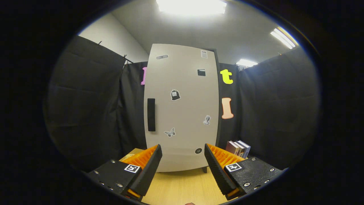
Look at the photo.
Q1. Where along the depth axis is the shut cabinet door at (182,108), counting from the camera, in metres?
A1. 0.362

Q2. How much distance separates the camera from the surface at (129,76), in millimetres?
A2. 1113

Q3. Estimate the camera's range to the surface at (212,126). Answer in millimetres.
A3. 401

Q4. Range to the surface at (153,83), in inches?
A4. 12.9

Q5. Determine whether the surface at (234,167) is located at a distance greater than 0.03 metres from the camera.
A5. Yes.

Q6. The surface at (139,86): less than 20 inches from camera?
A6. No.

